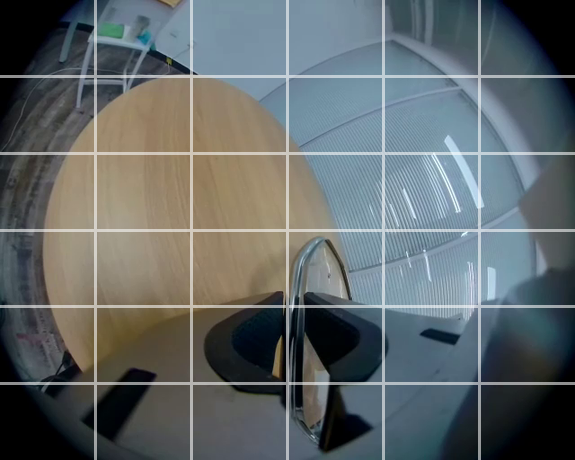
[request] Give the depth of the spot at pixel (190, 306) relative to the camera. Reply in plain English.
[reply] The camera's distance to the spot at pixel (190, 306) comes out to 8.6 cm.
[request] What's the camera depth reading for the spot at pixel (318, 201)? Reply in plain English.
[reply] The range from the camera to the spot at pixel (318, 201) is 58.1 cm.
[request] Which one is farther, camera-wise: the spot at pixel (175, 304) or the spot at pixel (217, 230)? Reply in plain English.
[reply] When the spot at pixel (175, 304) and the spot at pixel (217, 230) are compared by camera distance, the farther is the spot at pixel (217, 230).
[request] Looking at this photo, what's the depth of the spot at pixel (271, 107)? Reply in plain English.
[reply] The distance from the camera to the spot at pixel (271, 107) is 122.9 cm.
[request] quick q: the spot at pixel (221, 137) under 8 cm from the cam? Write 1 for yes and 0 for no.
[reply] 0
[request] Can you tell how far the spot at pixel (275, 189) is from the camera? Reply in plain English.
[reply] From where the picture was taken, the spot at pixel (275, 189) is about 28.1 cm away.
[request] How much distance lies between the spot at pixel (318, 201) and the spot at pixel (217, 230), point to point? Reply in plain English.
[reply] Going straight from the spot at pixel (318, 201) to the spot at pixel (217, 230) covers 50.5 cm.
